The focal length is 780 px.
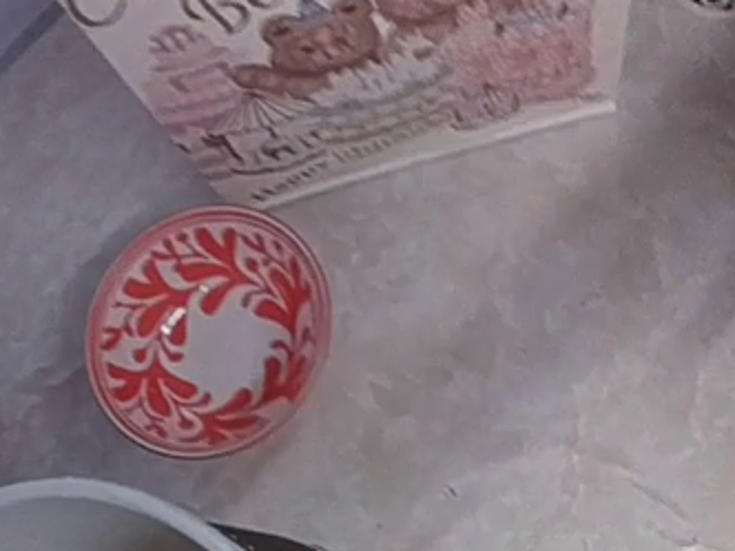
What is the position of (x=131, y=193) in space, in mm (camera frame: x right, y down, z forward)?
(-134, -49, 434)

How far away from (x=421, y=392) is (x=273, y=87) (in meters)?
0.155

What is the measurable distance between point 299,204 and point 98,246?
118 mm

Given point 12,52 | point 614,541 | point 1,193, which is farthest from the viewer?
point 12,52

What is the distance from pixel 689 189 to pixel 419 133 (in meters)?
0.140

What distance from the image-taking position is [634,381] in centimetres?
34.8

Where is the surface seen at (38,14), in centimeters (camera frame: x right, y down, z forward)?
(-23.6, -19.6, 51.8)

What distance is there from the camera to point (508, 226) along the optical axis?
1.267ft

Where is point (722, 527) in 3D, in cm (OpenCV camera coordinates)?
(16.3, 11.0, 31.7)

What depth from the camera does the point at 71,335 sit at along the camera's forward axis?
409 mm

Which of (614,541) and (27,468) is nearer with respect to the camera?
(614,541)

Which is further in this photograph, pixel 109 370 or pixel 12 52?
pixel 12 52

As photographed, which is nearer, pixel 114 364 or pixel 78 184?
pixel 114 364

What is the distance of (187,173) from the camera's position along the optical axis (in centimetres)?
43.1

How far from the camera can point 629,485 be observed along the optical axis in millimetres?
332

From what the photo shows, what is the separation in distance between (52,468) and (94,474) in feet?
0.089

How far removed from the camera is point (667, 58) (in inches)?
15.97

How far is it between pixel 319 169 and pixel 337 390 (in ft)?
0.355

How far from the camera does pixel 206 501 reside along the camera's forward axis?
1.191 feet

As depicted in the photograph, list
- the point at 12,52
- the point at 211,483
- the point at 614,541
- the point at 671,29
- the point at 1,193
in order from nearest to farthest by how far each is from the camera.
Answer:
1. the point at 614,541
2. the point at 211,483
3. the point at 671,29
4. the point at 1,193
5. the point at 12,52

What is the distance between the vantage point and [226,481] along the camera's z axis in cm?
36.5

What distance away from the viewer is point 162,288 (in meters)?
0.370

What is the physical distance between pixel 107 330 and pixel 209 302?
0.179 feet
